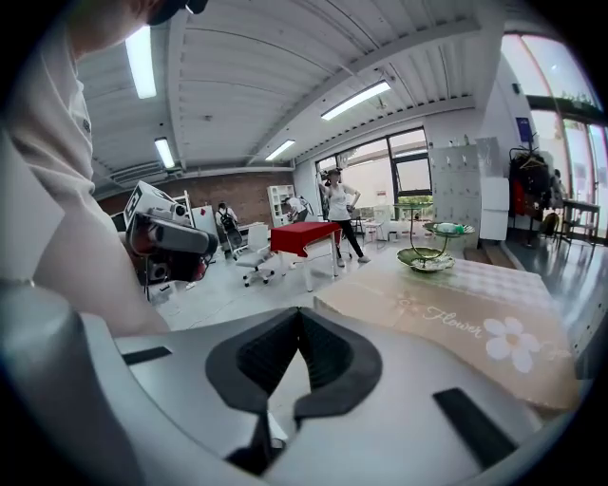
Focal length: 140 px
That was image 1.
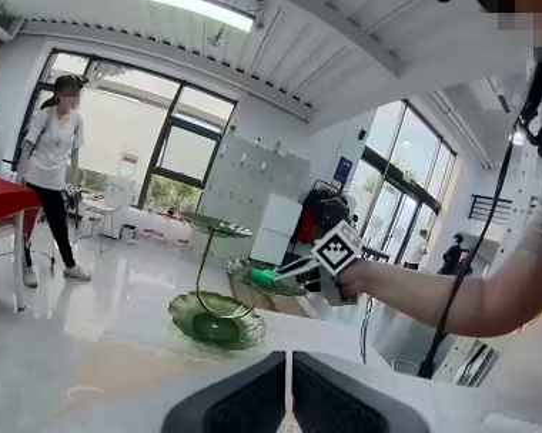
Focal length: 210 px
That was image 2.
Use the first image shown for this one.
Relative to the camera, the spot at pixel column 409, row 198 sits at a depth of 2.95m.
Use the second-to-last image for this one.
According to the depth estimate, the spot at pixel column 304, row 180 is 5.16m from the camera.
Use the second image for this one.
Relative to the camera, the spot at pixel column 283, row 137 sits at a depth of 3.52m.
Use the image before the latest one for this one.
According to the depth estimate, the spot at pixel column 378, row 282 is 0.49m from the camera.
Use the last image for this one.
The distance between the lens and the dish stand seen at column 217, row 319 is 0.53m.
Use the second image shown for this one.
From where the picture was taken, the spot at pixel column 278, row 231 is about 3.23m away.
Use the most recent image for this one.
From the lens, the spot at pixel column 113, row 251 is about 2.35m away.
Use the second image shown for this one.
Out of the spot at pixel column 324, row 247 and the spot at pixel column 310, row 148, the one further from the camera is the spot at pixel column 310, row 148.
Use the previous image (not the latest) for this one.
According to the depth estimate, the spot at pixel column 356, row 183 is 3.95m from the camera.
